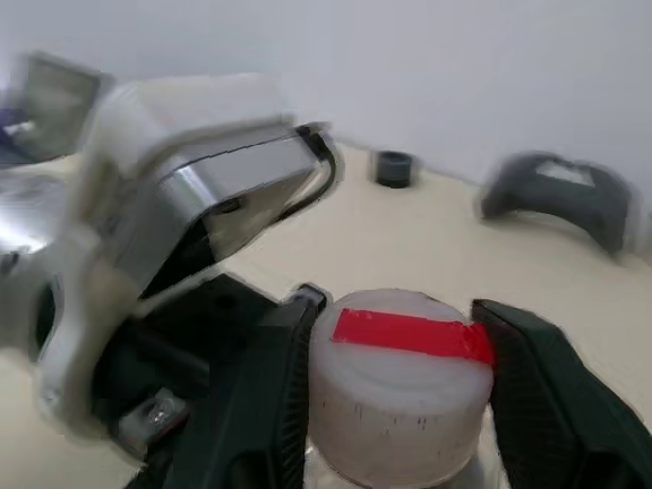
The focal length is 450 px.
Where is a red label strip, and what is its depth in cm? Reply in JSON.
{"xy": [438, 339], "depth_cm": 8.8}
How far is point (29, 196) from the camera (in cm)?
15.0
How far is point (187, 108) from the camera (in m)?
0.083
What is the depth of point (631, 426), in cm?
6.2
